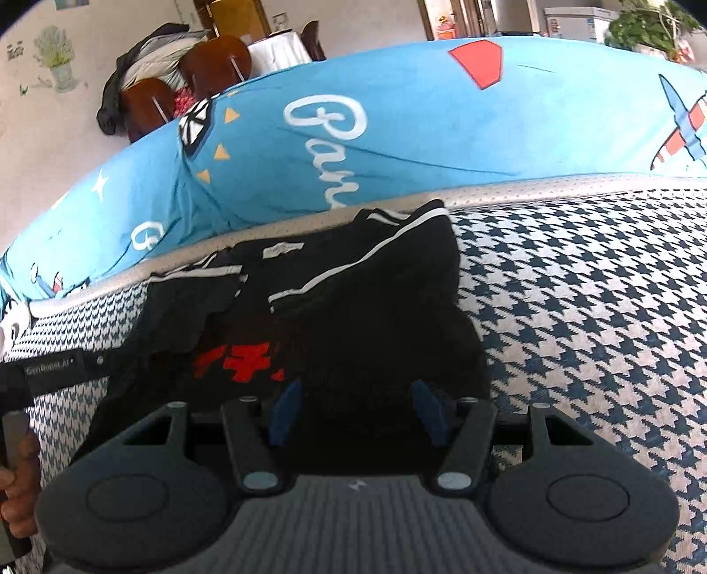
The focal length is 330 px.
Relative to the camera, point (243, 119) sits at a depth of 308 millimeters.
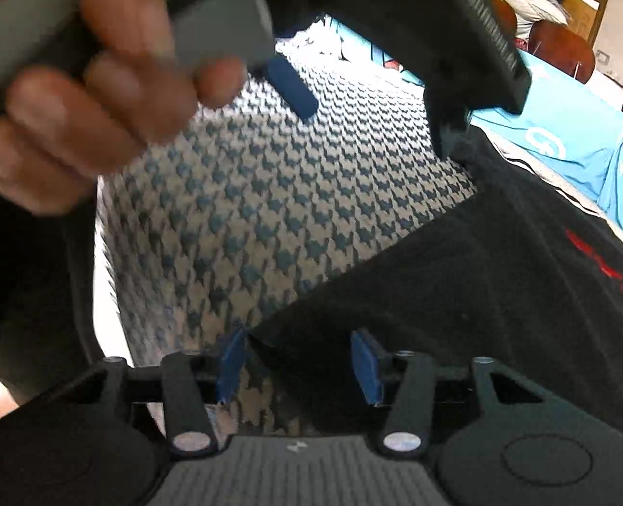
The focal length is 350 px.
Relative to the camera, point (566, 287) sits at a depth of 248 millimeters.
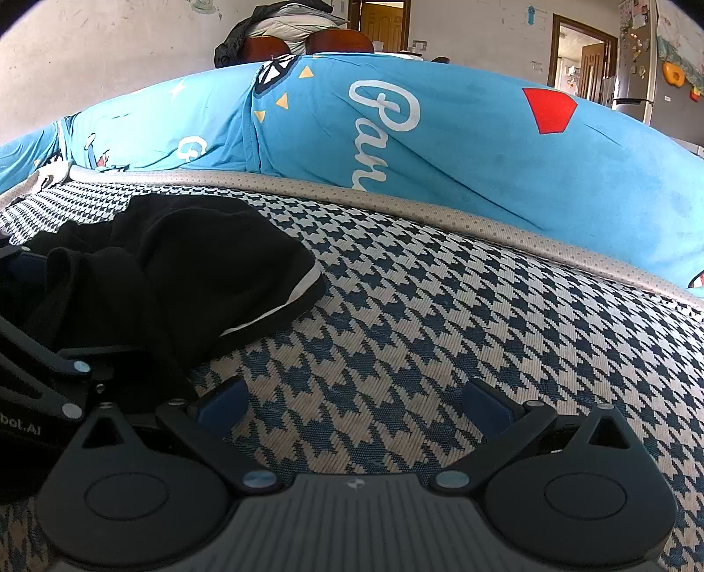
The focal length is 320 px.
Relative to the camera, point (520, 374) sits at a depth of 156 millimeters.
